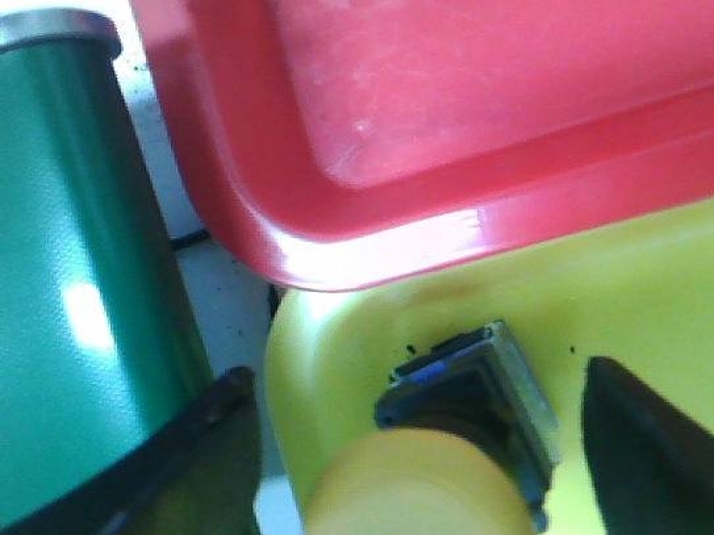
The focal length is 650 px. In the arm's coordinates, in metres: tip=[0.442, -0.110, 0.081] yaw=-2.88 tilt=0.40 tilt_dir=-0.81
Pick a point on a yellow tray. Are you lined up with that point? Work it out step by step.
Yellow tray: pixel (712, 296)
Where the gripper would land: (433, 413)
Error right in the image ≈ 0.061 m
Error up in the image ≈ 0.014 m
Image right, in the arm's axes = (cos(yaw), sin(yaw)) = (cos(-2.88), sin(-2.88)) = (-0.966, -0.259)
Image up, in the arm's axes = (-sin(yaw), cos(yaw)) = (0.259, -0.966)
Move = error right × image right + error up × image up = 0.061 × (-0.966, -0.259) + 0.014 × (0.259, -0.966) = (-0.055, -0.029) m
New position = tip + move = (0.442, -0.110) + (-0.055, -0.029) = (0.387, -0.139) m
Length of the move = √((-0.055)² + (-0.029)²) = 0.062 m
Lined up (within 0.02 m)? 0.062 ≥ 0.02, so no
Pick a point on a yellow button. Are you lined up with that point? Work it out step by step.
Yellow button: pixel (413, 497)
Where the gripper would land: (433, 413)
Error right in the image ≈ 0.000 m
Error up in the image ≈ -0.008 m
Image right, in the arm's axes = (cos(yaw), sin(yaw)) = (cos(-2.88), sin(-2.88)) = (-0.966, -0.259)
Image up, in the arm's axes = (-sin(yaw), cos(yaw)) = (0.259, -0.966)
Move = error right × image right + error up × image up = 0.000 × (-0.966, -0.259) + (-0.008) × (0.259, -0.966) = (-0.002, 0.008) m
New position = tip + move = (0.442, -0.110) + (-0.002, 0.008) = (0.440, -0.102) m
Length of the move = √((-0.002)² + 0.008²) = 0.008 m
Lined up (within 0.02 m)? 0.008 < 0.02, so yes
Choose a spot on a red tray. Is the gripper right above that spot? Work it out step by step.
Red tray: pixel (487, 93)
Where the gripper would land: (433, 413)
Error right in the image ≈ 0.005 m
Error up in the image ≈ 0.068 m
Image right, in the arm's axes = (cos(yaw), sin(yaw)) = (cos(-2.88), sin(-2.88)) = (-0.966, -0.259)
Image up, in the arm's axes = (-sin(yaw), cos(yaw)) = (0.259, -0.966)
Move = error right × image right + error up × image up = 0.005 × (-0.966, -0.259) + 0.068 × (0.259, -0.966) = (0.013, -0.067) m
New position = tip + move = (0.442, -0.110) + (0.013, -0.067) = (0.455, -0.177) m
Length of the move = √(0.013² + (-0.067)²) = 0.068 m
Lined up (within 0.02 m)? 0.068 ≥ 0.02, so no
